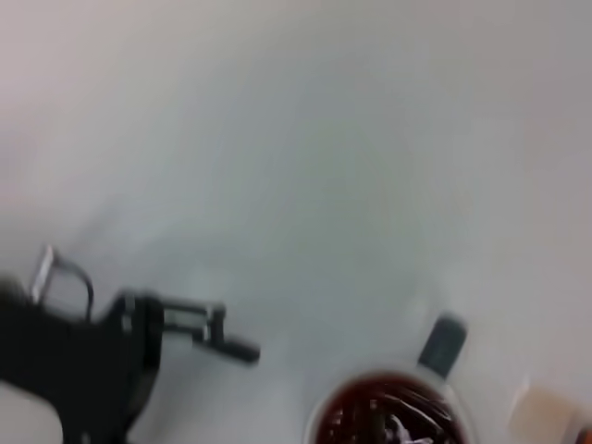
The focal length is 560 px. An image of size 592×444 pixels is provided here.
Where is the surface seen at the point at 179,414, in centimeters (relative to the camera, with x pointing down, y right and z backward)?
(12.2, -7.8, -35.9)

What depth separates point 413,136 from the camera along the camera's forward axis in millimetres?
402

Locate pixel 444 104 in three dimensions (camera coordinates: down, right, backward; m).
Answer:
(-0.086, 0.103, -0.407)

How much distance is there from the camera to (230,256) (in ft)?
1.29

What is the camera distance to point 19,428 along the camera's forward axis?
37.4 cm

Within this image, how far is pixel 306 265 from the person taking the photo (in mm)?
381

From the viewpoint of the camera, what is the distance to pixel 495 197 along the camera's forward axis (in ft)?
1.23

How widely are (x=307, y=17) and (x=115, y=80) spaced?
0.545 feet

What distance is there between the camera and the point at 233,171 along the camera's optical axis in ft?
1.37

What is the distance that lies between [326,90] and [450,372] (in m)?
0.22

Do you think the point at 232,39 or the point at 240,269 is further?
the point at 232,39

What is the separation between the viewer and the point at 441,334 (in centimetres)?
34.8

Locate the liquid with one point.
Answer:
(388, 415)

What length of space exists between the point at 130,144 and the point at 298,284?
0.18 m

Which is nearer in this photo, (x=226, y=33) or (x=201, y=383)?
(x=201, y=383)

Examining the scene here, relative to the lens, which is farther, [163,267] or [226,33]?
[226,33]

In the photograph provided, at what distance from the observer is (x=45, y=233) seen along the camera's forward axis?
0.43 metres

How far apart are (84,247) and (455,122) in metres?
0.28
